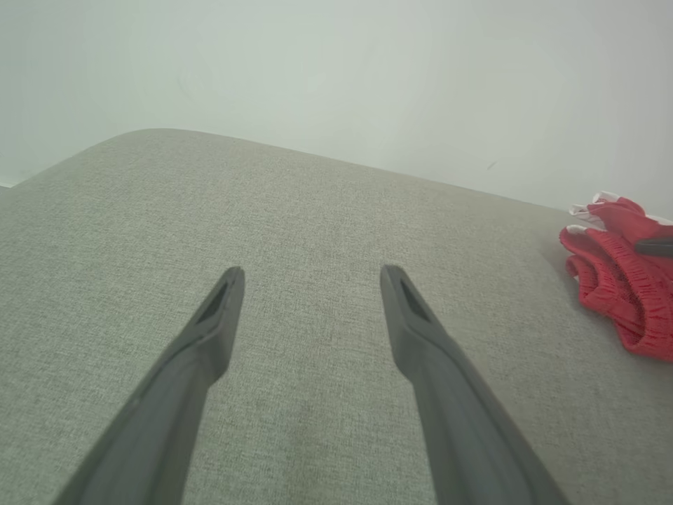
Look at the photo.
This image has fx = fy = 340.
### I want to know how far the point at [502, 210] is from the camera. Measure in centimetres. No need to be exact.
Looks like 42 cm.

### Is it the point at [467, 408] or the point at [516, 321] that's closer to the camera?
The closer one is the point at [467, 408].

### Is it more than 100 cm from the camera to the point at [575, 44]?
No.

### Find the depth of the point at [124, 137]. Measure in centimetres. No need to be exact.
Depth: 42 cm.

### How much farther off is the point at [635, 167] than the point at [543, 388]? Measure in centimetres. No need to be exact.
41 cm more distance.

